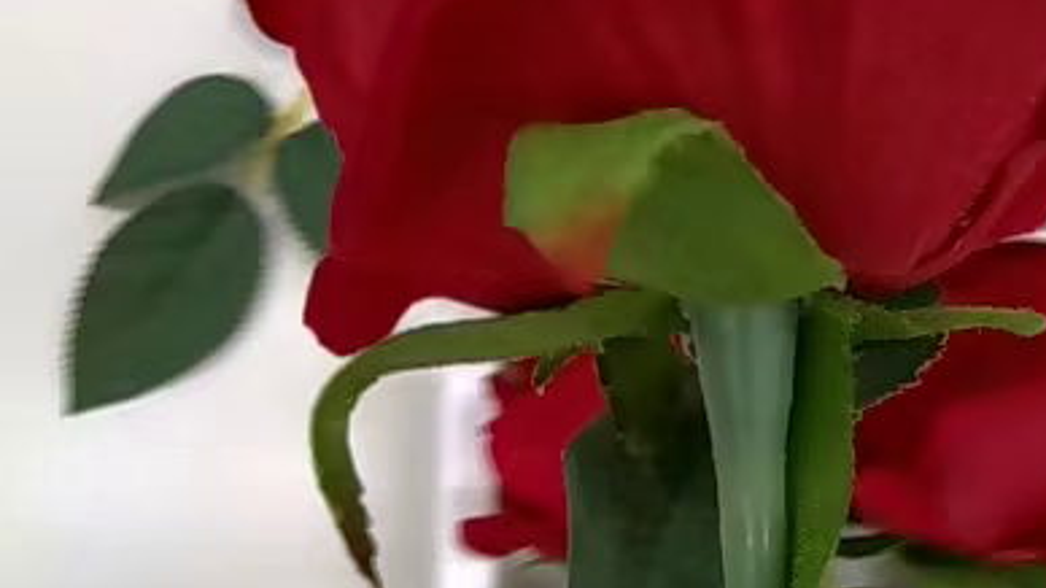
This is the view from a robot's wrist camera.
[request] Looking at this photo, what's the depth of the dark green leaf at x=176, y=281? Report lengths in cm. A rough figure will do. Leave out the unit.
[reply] 30
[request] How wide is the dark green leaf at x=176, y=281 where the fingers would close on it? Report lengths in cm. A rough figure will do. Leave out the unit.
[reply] 4
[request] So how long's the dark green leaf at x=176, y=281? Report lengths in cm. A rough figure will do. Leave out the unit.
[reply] 7
